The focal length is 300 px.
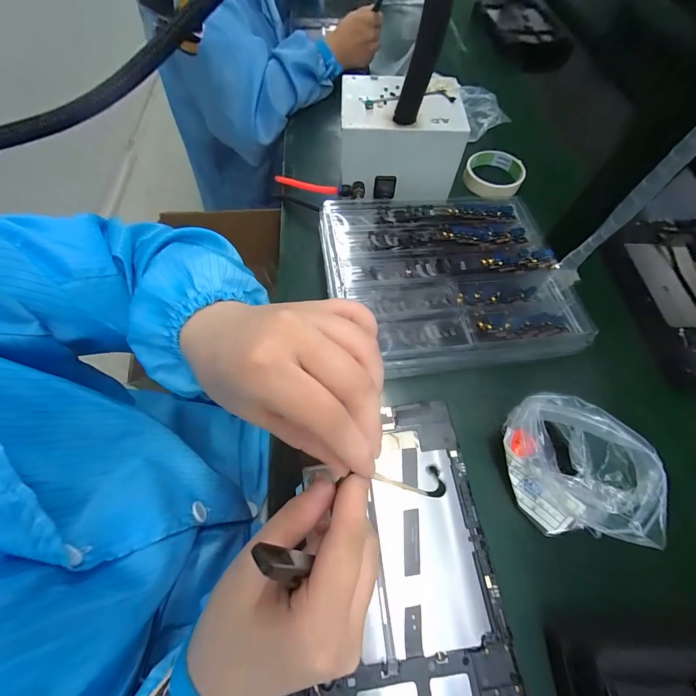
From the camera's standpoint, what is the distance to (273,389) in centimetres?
12.4

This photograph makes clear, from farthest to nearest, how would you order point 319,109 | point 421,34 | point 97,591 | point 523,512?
point 319,109 > point 421,34 > point 523,512 > point 97,591

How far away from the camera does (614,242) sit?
0.439 metres

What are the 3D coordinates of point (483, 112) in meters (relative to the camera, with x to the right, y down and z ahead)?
(0.228, -0.396, 0.511)

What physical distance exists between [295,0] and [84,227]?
97.9 centimetres

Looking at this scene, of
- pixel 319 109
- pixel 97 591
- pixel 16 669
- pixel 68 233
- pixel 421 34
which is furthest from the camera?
pixel 319 109

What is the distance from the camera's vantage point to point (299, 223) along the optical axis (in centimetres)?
46.8

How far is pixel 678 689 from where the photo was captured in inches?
7.57

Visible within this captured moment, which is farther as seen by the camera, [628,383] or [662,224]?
[662,224]

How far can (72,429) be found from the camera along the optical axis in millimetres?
211

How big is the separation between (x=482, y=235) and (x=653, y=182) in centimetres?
15.1

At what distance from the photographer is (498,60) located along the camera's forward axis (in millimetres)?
654

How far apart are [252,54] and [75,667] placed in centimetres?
73.0

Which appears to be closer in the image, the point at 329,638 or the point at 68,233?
the point at 329,638

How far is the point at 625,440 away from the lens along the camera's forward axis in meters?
0.248

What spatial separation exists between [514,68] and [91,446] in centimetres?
96.7

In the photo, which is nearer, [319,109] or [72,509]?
[72,509]

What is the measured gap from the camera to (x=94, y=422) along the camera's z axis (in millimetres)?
220

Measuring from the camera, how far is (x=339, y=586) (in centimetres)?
12.6

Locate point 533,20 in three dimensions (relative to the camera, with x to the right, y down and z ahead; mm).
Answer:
(437, -771, 716)

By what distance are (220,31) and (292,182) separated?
0.953ft

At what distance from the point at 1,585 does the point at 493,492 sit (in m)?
0.341

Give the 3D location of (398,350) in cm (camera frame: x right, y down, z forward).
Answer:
(5.4, 0.3, 32.2)
